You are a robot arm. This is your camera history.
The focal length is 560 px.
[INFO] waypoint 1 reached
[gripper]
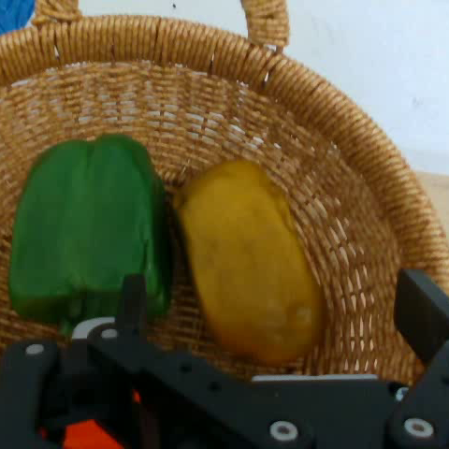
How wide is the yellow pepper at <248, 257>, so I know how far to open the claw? 4.7 cm
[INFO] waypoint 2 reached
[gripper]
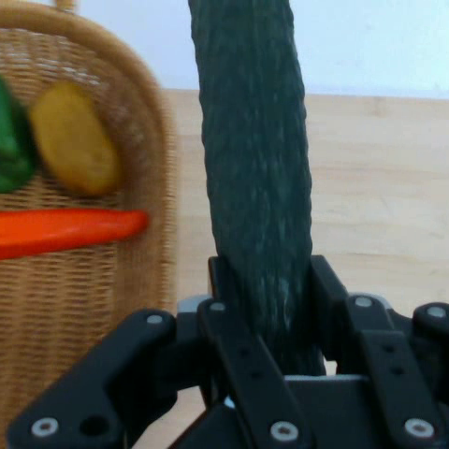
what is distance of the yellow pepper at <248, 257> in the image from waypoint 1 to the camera 23.1 cm
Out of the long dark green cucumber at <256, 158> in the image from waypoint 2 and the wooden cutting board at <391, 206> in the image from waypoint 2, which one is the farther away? The wooden cutting board
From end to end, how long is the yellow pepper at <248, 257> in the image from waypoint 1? 8.9 cm
